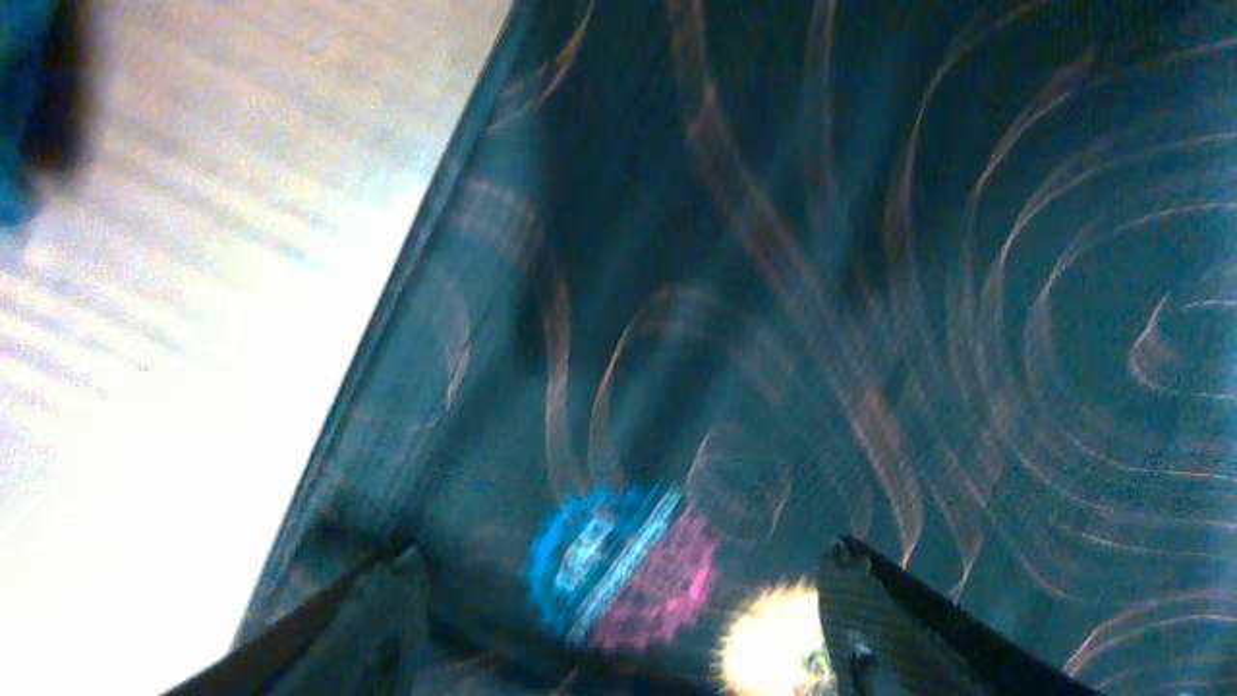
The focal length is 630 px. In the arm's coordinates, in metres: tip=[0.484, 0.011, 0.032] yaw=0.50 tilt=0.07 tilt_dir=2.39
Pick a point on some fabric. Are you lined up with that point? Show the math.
Fabric: at (808, 300)
Where the gripper would land: (623, 442)
Error right in the image ≈ 0.033 m
Error up in the image ≈ 0.032 m
Image right, in the arm's axes = (cos(yaw), sin(yaw)) = (cos(0.50), sin(0.50)) = (0.878, 0.479)
Image up, in the arm's axes = (-sin(yaw), cos(yaw)) = (-0.479, 0.878)
Move = error right × image right + error up × image up = 0.033 × (0.878, 0.479) + 0.032 × (-0.479, 0.878) = (0.014, 0.044) m
New position = tip + move = (0.484, 0.011) + (0.014, 0.044) = (0.498, 0.055) m
Length of the move = √(0.014² + 0.044²) = 0.046 m
Lined up (within 0.02 m)? 0.046 ≥ 0.02, so no
